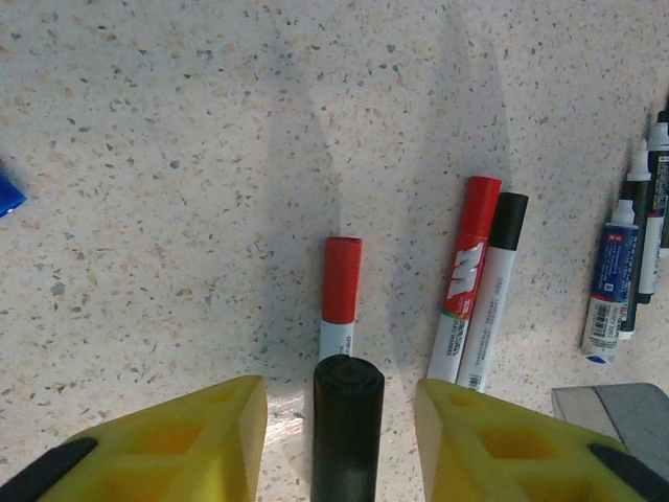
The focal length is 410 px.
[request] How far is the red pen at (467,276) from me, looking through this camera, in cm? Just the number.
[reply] 21.3
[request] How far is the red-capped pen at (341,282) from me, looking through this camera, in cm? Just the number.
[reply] 18.2
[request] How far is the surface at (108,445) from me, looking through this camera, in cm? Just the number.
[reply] 6.2
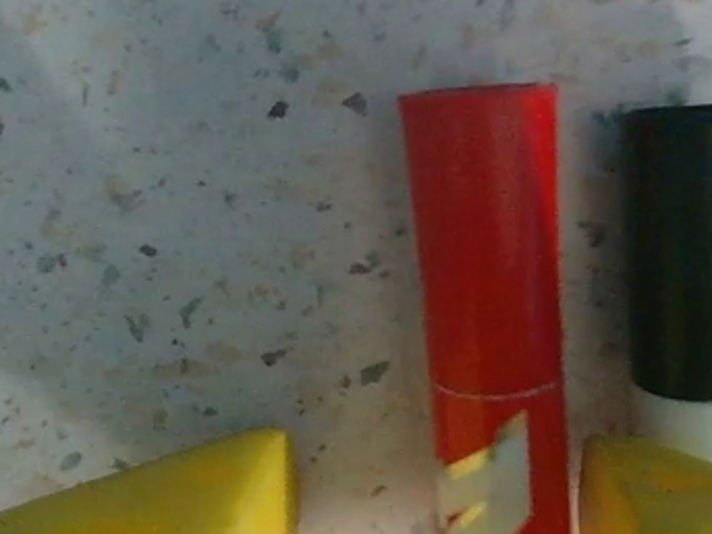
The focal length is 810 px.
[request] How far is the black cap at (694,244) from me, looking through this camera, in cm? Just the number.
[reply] 8.2
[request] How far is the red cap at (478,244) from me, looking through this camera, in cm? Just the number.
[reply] 8.0
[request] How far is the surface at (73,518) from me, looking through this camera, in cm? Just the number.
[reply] 7.5
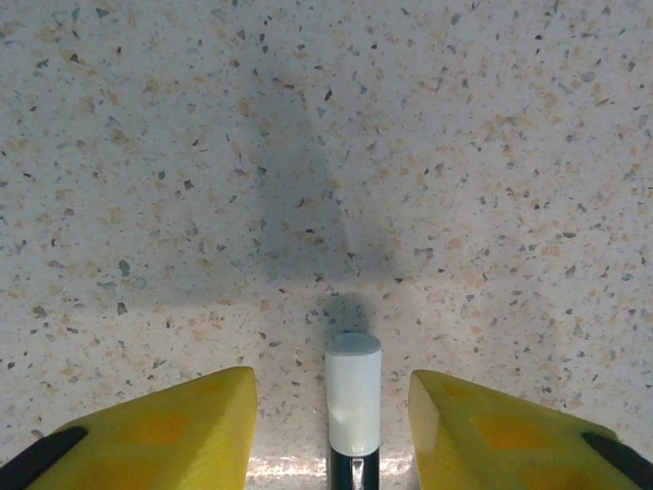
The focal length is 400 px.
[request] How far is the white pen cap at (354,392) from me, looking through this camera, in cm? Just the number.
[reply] 10.8
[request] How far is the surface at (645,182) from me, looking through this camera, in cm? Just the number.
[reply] 12.1
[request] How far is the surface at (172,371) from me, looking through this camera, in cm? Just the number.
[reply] 11.7
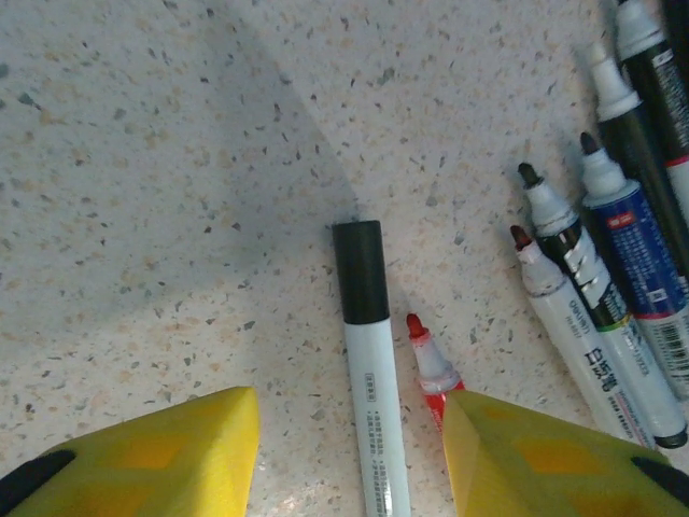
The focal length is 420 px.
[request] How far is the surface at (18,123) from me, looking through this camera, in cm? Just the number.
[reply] 11.2
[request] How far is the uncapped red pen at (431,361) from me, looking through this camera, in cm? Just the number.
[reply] 14.8
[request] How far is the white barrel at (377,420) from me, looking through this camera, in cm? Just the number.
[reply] 13.1
